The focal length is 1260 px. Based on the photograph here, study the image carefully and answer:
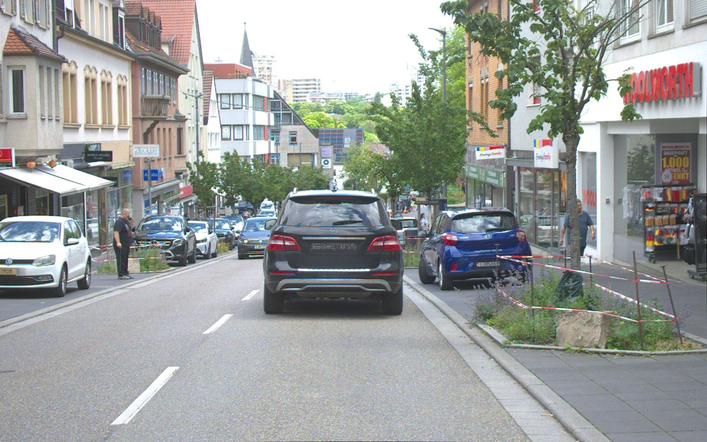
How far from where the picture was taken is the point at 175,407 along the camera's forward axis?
9441mm

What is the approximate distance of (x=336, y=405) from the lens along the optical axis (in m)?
9.51

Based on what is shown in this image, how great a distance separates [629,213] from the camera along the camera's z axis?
29122 millimetres

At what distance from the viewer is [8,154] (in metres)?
32.6

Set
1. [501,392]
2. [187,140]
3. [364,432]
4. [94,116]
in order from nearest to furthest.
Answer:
[364,432]
[501,392]
[94,116]
[187,140]

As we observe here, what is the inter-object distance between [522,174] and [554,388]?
35.8 meters

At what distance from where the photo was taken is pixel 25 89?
35759mm

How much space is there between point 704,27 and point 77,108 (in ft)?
92.0

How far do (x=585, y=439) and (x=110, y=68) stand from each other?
44.2 meters

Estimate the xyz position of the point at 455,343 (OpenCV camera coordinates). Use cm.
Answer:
(114, 137, 1378)

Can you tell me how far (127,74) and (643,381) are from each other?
4639cm

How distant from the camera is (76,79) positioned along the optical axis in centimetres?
4458

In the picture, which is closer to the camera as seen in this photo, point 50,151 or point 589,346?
point 589,346

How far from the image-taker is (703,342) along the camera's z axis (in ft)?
41.6

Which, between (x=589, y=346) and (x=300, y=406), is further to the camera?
(x=589, y=346)

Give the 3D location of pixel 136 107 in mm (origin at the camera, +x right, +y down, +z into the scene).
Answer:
(-9792, -4957, 57435)

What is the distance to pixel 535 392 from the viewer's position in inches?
405

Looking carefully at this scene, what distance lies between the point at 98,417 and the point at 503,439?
9.70 feet

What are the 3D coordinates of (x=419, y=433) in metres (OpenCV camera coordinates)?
(0.46, 1.45, 8.47)

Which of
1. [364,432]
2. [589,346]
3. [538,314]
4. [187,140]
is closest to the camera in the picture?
[364,432]

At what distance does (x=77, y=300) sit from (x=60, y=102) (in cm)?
1679

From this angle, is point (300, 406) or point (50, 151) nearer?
point (300, 406)

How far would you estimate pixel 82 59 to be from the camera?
44.9 metres
